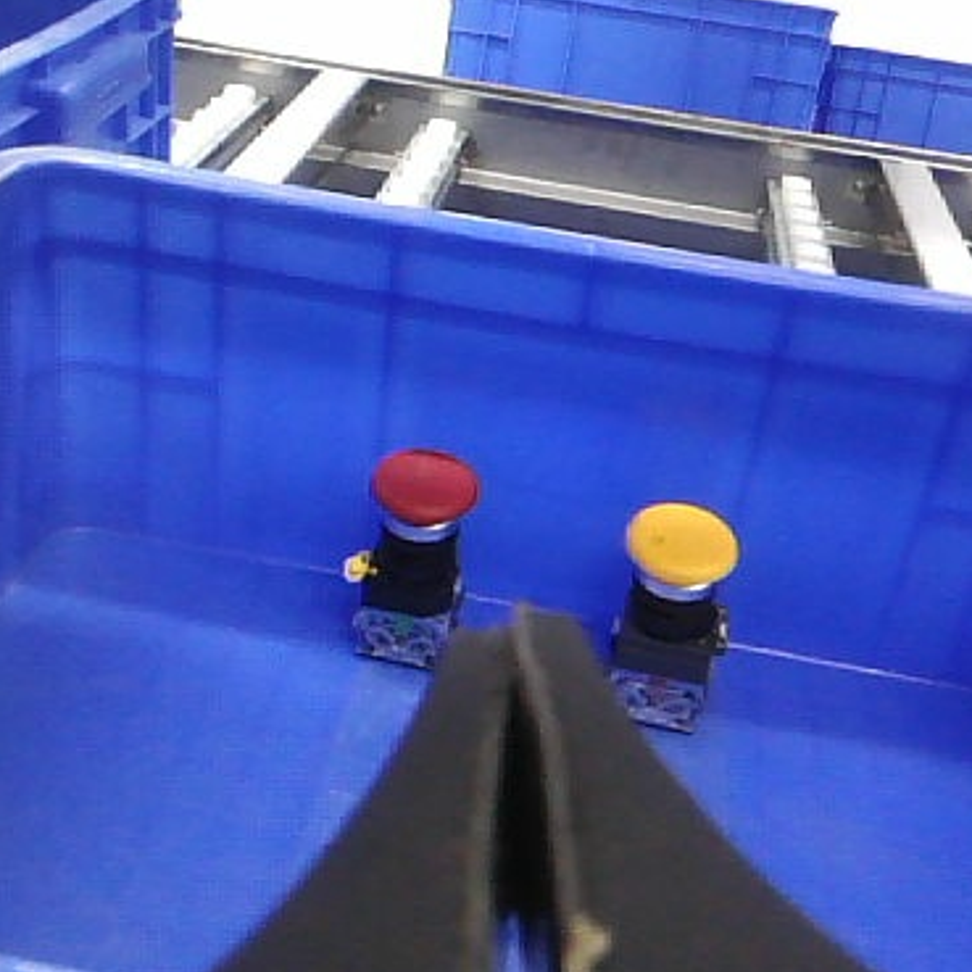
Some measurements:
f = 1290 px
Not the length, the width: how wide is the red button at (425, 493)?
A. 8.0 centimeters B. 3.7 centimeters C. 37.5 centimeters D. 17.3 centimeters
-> B. 3.7 centimeters
